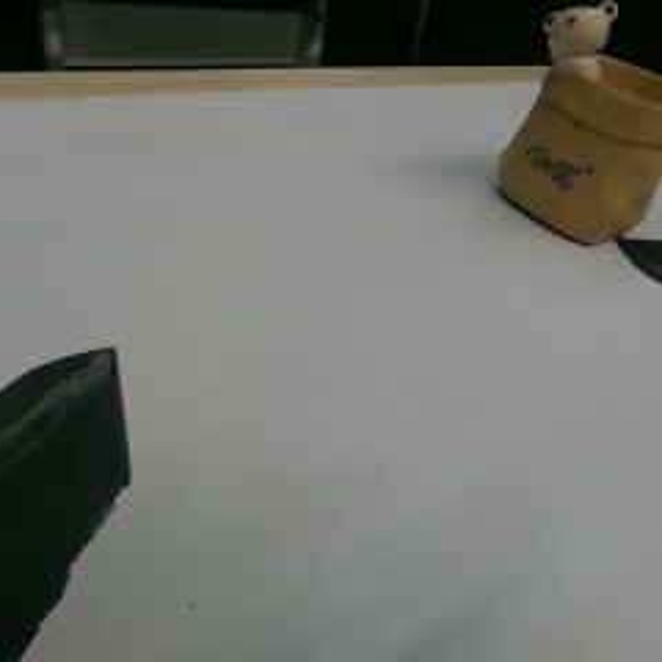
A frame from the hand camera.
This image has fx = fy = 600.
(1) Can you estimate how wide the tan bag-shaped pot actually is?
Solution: Around 7.4 centimeters.
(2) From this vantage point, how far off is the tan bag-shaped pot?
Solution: Around 28.5 centimeters.
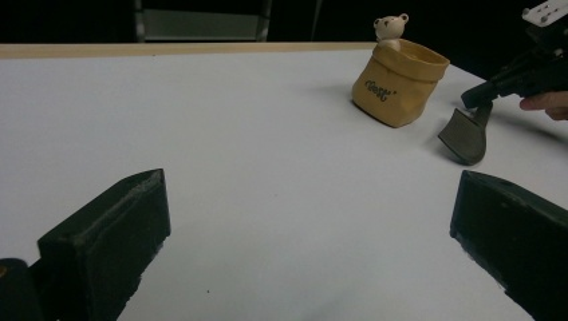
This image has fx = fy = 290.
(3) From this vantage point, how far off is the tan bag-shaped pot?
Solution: Around 29.6 centimeters.
